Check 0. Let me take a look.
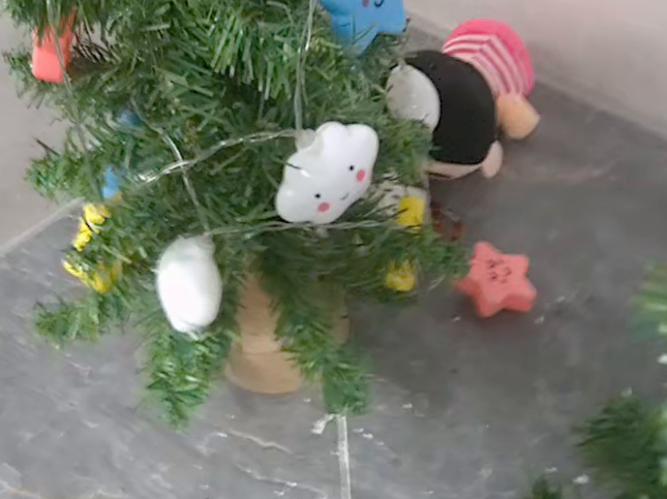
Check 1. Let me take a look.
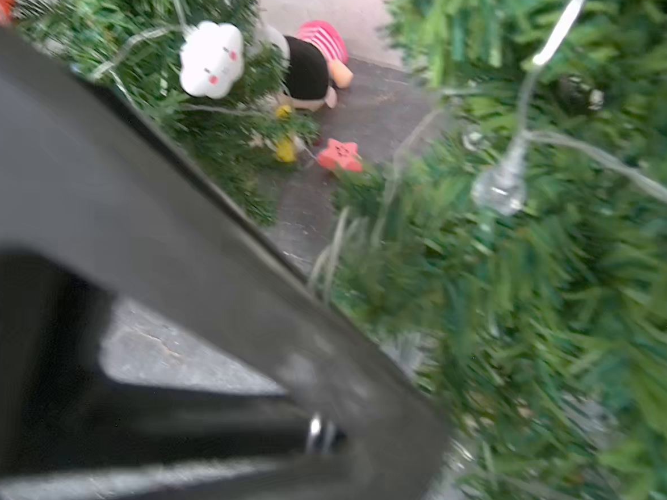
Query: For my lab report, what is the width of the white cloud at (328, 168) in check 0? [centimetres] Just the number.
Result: 4.0
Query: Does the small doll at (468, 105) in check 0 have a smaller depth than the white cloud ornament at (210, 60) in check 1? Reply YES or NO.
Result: NO.
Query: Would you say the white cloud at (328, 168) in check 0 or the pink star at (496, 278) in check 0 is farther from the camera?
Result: pink star
